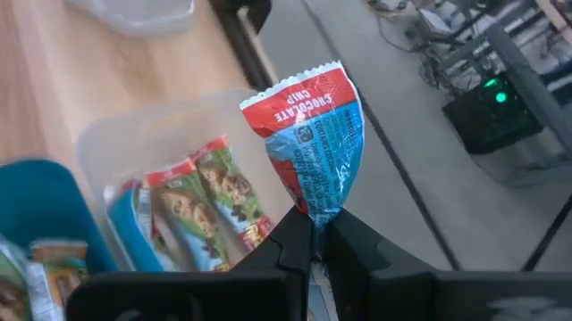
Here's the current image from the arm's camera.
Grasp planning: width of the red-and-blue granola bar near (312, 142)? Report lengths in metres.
0.030 metres.
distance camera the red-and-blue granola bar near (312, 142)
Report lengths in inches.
3.2 inches.
